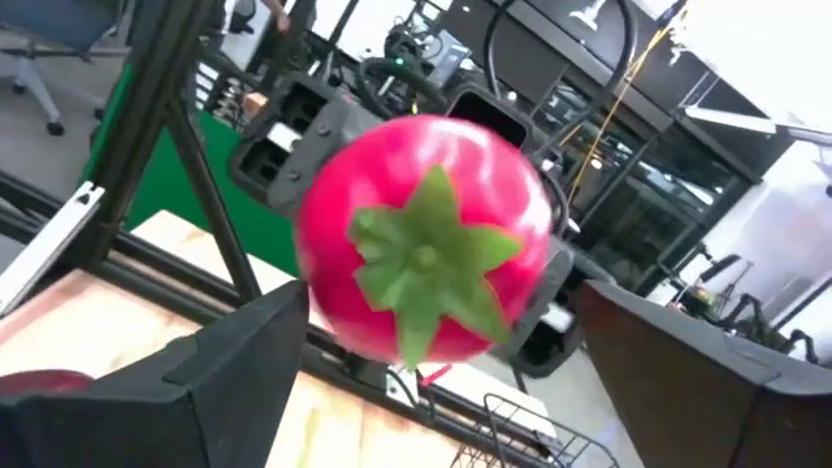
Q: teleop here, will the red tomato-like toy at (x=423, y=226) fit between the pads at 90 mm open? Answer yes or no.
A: Yes.
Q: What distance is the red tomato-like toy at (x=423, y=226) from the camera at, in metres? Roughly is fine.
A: 0.10 m.
